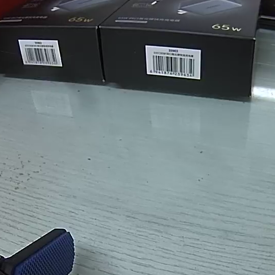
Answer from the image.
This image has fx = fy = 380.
Question: Give the depth of the spot at column 71, row 171 relative to the camera. In inches, please. Answer in JSON.
Answer: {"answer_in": 8.2}

Question: How distant is the spot at column 37, row 103 from the spot at column 2, row 124? In inches, please. Answer in JSON.
Answer: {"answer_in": 1.2}

Question: Tell me how far into the scene the spot at column 265, row 24 sits, measured from the camera. In inches, please. Answer in JSON.
Answer: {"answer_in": 13.2}

Question: please estimate depth for the spot at column 274, row 164
In inches, please. Answer in JSON.
Answer: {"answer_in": 7.7}

Question: Need to know the nearer one: the spot at column 265, row 210 or the spot at column 224, row 271. Answer in JSON.
Answer: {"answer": "spot at column 224, row 271"}

Question: Say the depth of the spot at column 37, row 103. In inches, please. Answer in JSON.
Answer: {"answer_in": 10.5}

Question: Need depth of the spot at column 2, row 124 from the camera. In inches, please. Answer in JSON.
Answer: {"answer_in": 9.9}

Question: If I drew a straight line from the spot at column 265, row 210 to the spot at column 265, row 24, how long would it be? In inches, please. Answer in JSON.
Answer: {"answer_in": 8.9}

